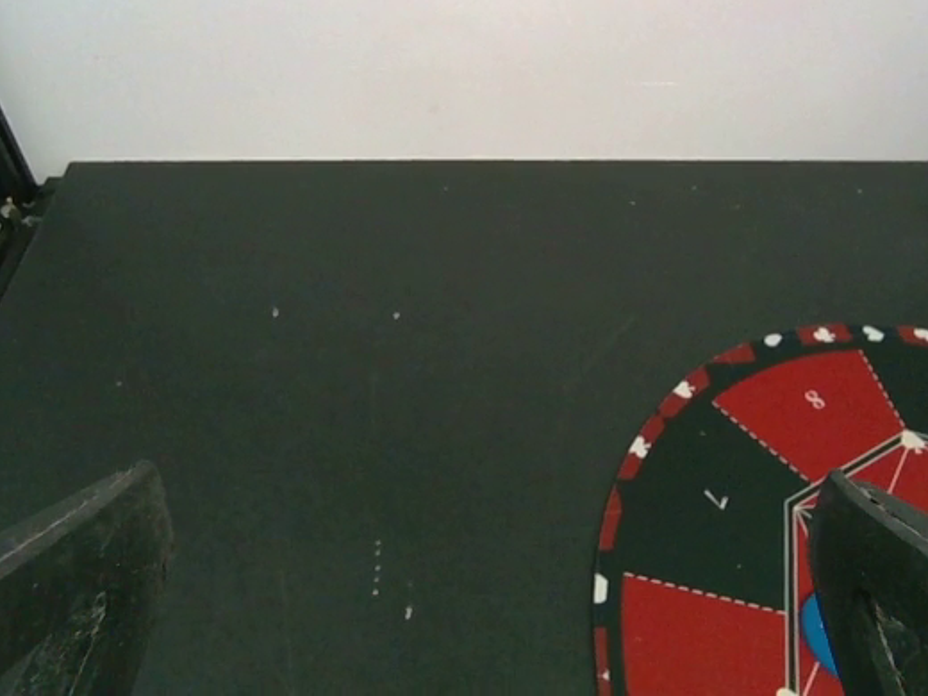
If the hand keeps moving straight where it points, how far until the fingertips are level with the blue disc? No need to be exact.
Around 18 cm.
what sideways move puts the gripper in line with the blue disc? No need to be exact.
Right by 17 cm.
